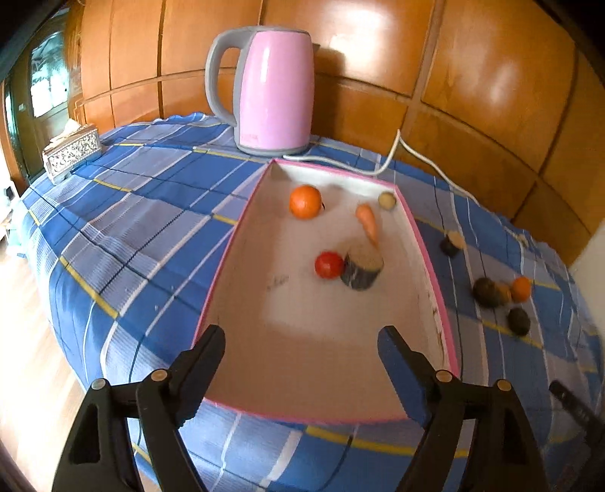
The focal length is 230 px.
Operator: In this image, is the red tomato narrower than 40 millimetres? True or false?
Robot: true
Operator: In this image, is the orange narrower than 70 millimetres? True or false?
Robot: true
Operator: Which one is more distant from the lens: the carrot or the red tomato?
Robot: the carrot
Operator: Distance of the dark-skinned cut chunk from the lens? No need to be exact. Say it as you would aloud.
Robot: one hundred eighty-nine millimetres
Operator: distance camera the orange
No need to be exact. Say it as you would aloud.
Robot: two hundred thirty-six millimetres
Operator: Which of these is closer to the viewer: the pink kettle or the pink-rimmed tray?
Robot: the pink-rimmed tray
